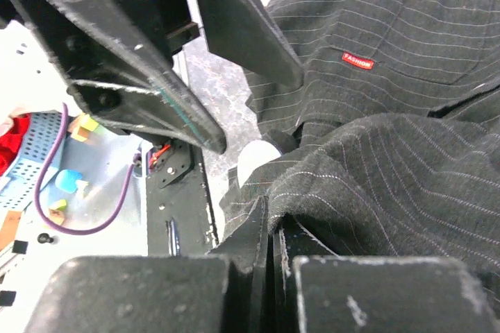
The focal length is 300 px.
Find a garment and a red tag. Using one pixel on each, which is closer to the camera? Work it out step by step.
Garment: at (424, 173), depth ≈ 15.8 cm
Red tag: at (361, 62), depth ≈ 23.6 cm
Compare the depths: 15.8 < 23.6
Answer: garment
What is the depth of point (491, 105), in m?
0.180
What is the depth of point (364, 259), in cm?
3.3
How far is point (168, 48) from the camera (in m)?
0.179
